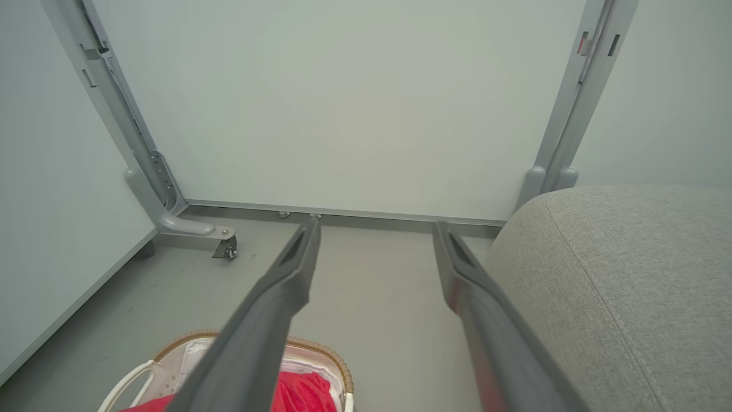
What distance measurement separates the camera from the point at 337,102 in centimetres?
60.3

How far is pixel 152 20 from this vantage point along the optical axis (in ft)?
1.817

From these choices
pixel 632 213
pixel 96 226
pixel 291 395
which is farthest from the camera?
pixel 96 226

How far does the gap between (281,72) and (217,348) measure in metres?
0.624

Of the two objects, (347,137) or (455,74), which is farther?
(347,137)

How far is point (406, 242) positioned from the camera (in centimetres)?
76.8

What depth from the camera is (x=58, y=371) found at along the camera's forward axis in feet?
1.680

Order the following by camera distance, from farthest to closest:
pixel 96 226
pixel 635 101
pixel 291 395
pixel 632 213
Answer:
pixel 96 226 → pixel 635 101 → pixel 291 395 → pixel 632 213

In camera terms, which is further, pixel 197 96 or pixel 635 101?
pixel 197 96

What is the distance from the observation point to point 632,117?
0.526 m

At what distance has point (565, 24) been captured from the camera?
18.37 inches

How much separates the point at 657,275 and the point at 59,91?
35.41 inches

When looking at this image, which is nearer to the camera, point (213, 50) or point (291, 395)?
point (291, 395)

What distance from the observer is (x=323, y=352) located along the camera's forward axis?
0.390 m

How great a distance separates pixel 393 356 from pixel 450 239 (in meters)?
0.504

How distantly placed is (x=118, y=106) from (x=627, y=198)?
0.958 metres

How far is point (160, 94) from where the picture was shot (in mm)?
650

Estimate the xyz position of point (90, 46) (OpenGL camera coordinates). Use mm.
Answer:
(-580, 335, -558)

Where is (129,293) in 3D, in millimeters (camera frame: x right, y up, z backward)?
(-572, -215, -662)

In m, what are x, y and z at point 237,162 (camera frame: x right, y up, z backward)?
(-0.336, 0.111, -0.732)

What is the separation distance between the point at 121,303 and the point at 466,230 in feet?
2.914

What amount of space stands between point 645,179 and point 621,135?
134mm

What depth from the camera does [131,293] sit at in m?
0.662
